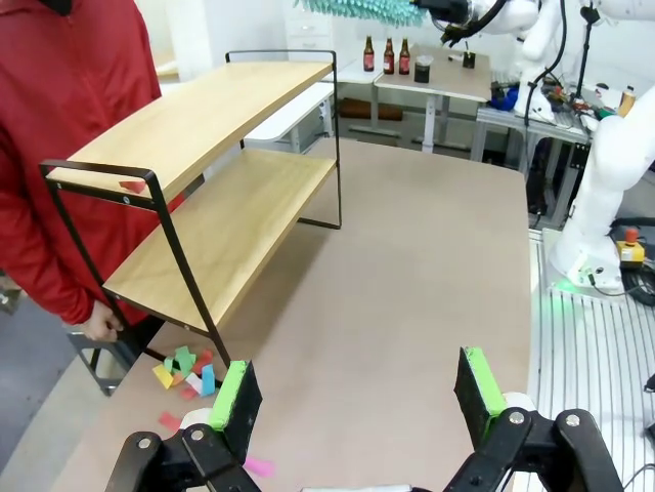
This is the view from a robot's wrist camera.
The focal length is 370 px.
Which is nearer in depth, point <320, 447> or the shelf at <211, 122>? the shelf at <211, 122>
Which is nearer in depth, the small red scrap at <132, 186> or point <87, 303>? the small red scrap at <132, 186>
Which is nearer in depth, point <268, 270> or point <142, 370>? point <142, 370>
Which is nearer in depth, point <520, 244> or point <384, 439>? point <384, 439>
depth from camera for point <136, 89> 593 mm
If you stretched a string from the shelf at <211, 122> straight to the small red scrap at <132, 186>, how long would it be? 125 mm
